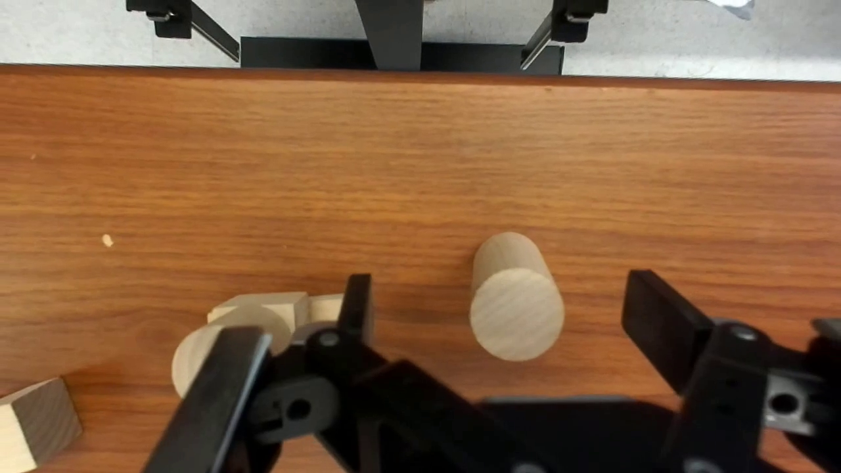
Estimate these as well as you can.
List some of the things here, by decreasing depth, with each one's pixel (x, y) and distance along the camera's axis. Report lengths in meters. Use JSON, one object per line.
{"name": "wooden block", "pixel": [38, 421], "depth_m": 0.218}
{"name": "wooden block", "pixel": [292, 307], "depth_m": 0.189}
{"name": "wooden block", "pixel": [517, 313], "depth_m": 0.168}
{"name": "wooden cylinder", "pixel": [188, 357], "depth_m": 0.154}

